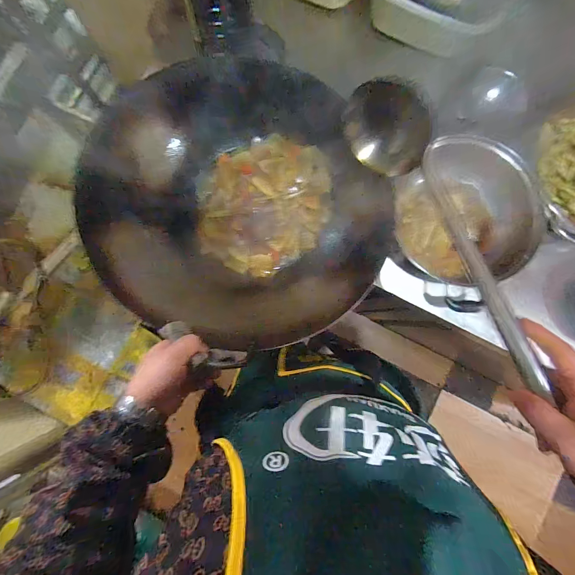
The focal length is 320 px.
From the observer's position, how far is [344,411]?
0.302 metres

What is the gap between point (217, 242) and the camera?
0.576 metres

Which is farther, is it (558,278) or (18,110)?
(18,110)

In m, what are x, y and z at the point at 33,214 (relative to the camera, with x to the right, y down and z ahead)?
(-0.944, -0.271, 1.175)

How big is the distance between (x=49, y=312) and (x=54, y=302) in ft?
0.161

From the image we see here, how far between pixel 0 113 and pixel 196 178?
77.0cm

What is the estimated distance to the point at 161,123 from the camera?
0.534 m

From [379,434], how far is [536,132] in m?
0.713

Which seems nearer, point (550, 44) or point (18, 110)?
point (550, 44)

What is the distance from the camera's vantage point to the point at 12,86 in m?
0.893

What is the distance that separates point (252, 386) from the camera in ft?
1.364

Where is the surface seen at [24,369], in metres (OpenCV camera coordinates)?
(-1.012, 0.318, 1.218)

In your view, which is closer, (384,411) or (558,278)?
(384,411)

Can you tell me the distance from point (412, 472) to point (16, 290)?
144.0 centimetres

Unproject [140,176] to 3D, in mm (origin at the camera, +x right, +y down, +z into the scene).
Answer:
(-244, -184, 526)

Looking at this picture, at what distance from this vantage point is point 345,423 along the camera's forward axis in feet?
0.934

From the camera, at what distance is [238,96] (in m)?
0.566

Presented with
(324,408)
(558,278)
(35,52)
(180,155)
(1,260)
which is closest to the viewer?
(324,408)

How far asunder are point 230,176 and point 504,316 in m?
0.485

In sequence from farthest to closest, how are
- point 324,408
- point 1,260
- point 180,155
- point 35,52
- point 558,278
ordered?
1. point 1,260
2. point 35,52
3. point 558,278
4. point 180,155
5. point 324,408

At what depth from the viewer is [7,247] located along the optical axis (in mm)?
1133

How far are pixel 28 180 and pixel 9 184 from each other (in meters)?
0.067

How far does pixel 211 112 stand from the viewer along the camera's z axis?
22.14 inches
